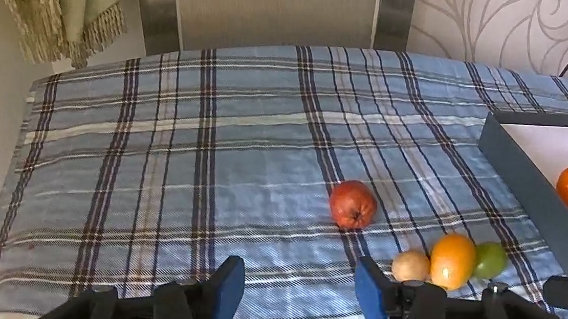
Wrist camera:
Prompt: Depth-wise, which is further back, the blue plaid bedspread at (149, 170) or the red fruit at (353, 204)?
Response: the blue plaid bedspread

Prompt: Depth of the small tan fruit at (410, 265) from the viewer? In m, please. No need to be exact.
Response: 0.23m

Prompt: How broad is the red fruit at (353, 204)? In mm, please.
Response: 33mm

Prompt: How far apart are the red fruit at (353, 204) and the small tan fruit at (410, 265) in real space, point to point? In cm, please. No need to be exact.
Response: 6cm

